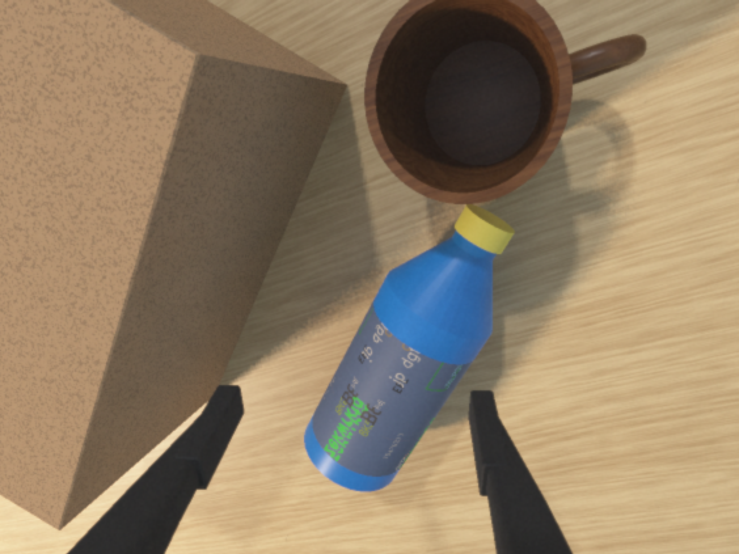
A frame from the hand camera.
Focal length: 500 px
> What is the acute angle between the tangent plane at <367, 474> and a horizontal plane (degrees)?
27 deg.
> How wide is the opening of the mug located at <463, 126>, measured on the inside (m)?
0.074 m.
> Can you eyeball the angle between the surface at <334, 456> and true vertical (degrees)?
77 deg.
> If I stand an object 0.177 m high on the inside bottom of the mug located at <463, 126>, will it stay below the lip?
No.
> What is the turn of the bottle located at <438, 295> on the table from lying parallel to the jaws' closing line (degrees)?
63 deg.
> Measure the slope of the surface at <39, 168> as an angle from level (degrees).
0 deg.
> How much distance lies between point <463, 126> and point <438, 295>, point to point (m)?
0.100 m.
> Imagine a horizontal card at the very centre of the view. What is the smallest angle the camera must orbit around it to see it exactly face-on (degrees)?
24 deg.
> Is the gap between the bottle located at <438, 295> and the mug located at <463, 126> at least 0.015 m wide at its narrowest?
No.
